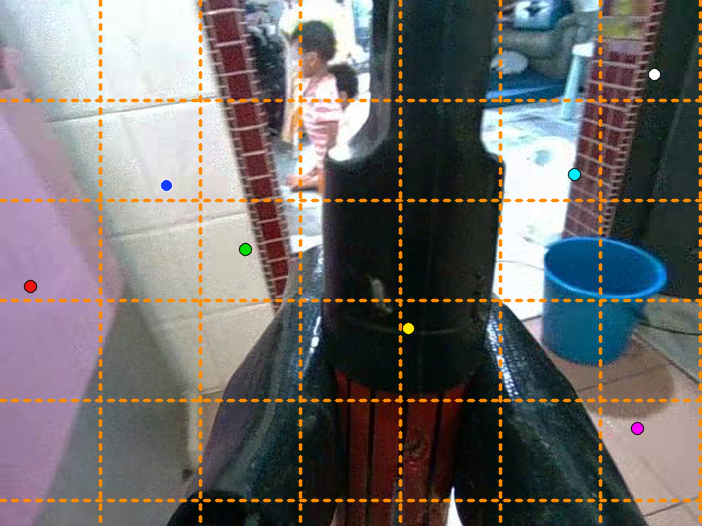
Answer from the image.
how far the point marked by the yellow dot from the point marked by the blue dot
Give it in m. approx. 0.964 meters
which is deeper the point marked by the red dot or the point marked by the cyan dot the point marked by the cyan dot
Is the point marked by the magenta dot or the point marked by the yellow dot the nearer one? the point marked by the yellow dot
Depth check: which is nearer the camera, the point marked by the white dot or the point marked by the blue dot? the point marked by the blue dot
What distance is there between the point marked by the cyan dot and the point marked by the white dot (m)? approx. 0.344 meters
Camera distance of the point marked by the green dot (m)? approx. 1.027 meters
